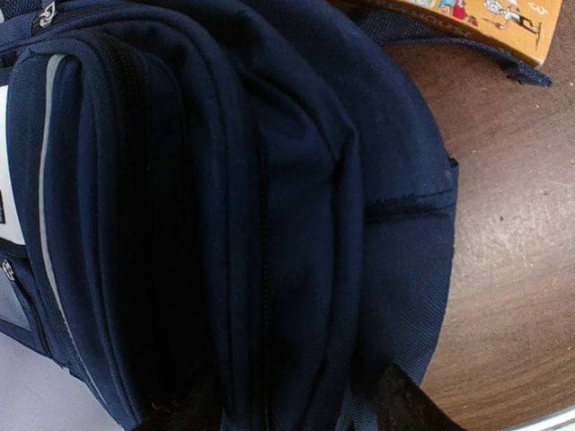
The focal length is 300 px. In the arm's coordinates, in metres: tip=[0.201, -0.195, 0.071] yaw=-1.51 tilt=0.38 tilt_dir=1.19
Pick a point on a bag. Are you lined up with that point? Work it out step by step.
Bag: at (230, 184)
Where the gripper would land: (298, 381)
Gap right in the picture ≈ -0.016 m
Gap up in the picture ≈ 0.066 m
Picture right, in the arm's axes = (cos(yaw), sin(yaw)) = (cos(-1.51), sin(-1.51)) = (0.061, -0.998)
Picture up, in the arm's axes = (-sin(yaw), cos(yaw)) = (0.998, 0.061)
Move = gap right · picture right + gap up · picture up = -0.016 · (0.061, -0.998) + 0.066 · (0.998, 0.061) = (0.065, 0.020) m
New position = tip + move = (0.201, -0.195) + (0.065, 0.020) = (0.266, -0.175) m
Length of the move = √(0.065² + 0.020²) = 0.068 m
Lined up (within 0.02 m)? 0.068 ≥ 0.02, so no
